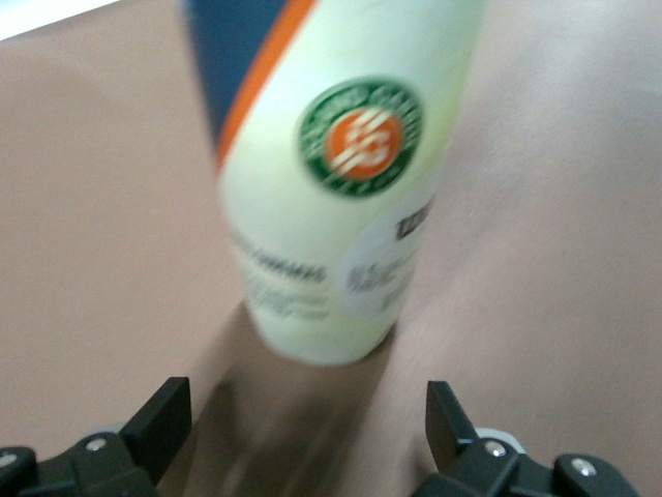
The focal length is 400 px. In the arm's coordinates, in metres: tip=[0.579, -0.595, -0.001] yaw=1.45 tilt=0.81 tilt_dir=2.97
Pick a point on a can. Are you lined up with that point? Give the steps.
Can: at (331, 176)
Going straight down, the gripper lands at: (309, 404)
Offset right in the picture ≈ 0.007 m
Offset up in the picture ≈ 0.014 m
Picture right, in the arm's axes = (cos(yaw), sin(yaw)) = (cos(1.45), sin(1.45)) = (0.121, 0.993)
Picture up, in the arm's axes = (-sin(yaw), cos(yaw)) = (-0.993, 0.121)
Move = offset right × picture right + offset up × picture up = 0.007 × (0.121, 0.993) + 0.014 × (-0.993, 0.121) = (-0.013, 0.009) m
Target = tip + move = (0.579, -0.595) + (-0.013, 0.009) = (0.566, -0.586) m
Length of the move = √((-0.013)² + 0.009²) = 0.016 m
Lined up (within 0.02 m)? 0.016 < 0.02, so yes
